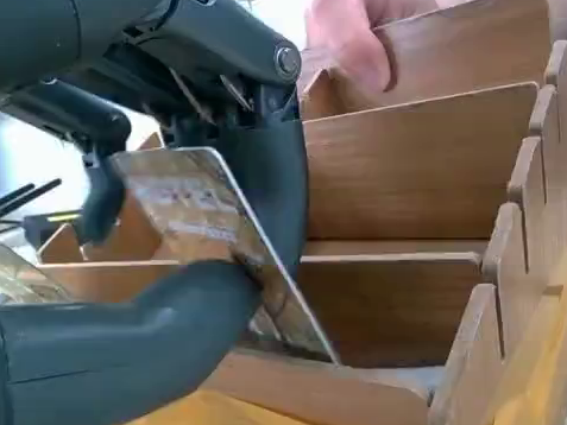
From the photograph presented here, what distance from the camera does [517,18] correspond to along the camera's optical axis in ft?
0.606

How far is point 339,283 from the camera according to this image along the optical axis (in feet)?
0.441

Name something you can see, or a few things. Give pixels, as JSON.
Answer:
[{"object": "card", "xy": [219, 238]}]

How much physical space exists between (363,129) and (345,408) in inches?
4.16

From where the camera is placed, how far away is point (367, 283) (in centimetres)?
13.0

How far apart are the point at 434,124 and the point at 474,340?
0.093m

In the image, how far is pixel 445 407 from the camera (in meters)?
0.086

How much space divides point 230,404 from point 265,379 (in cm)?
1.8

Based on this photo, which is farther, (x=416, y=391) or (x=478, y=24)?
(x=478, y=24)

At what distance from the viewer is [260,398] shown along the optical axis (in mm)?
122

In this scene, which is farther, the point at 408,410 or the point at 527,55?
the point at 527,55

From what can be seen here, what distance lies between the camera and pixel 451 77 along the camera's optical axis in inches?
8.05

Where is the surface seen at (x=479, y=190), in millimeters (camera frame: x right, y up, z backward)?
(65, 7, -172)

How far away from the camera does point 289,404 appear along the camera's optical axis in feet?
0.378

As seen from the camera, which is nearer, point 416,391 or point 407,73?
point 416,391

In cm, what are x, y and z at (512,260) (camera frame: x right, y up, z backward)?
(4.9, -1.0, -11.1)

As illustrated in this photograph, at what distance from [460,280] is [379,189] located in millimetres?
77

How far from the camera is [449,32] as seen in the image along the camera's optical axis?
0.651ft
